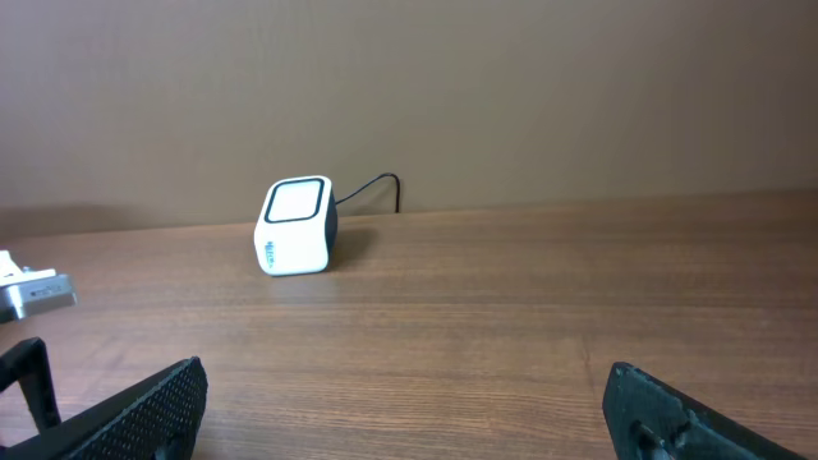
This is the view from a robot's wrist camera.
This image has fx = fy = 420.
Could you work out how far sideways the hand needs to shift to line up with the white barcode scanner? Roughly is fine.
Answer: Left by 0.13 metres
would 0.16 metres of forward travel leave the gripper short of the white barcode scanner
Answer: Yes
